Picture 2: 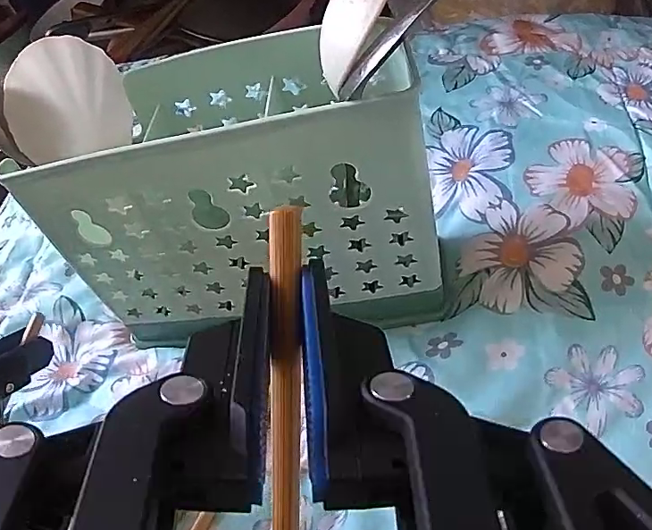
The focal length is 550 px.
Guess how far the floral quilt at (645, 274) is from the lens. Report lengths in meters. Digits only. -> 0.25
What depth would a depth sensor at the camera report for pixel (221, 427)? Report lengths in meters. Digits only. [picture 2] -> 0.08
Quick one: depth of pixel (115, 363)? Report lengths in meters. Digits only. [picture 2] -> 0.31
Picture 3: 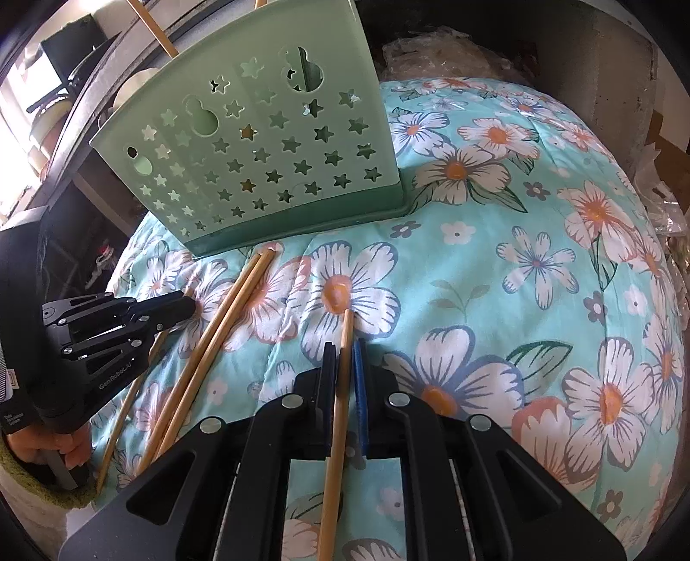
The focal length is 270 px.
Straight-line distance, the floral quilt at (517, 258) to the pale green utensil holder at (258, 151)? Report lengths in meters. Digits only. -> 0.15
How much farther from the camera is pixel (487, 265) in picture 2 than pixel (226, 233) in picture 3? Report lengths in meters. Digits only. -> 0.10
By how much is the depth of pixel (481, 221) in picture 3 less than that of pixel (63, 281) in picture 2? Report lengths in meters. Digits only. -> 0.22
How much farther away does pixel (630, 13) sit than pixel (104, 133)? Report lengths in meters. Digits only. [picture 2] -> 0.20
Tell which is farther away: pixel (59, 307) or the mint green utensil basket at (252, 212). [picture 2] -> pixel (59, 307)
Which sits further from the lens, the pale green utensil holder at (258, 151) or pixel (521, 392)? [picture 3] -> pale green utensil holder at (258, 151)
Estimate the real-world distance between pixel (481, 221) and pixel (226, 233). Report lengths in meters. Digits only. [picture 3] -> 0.17
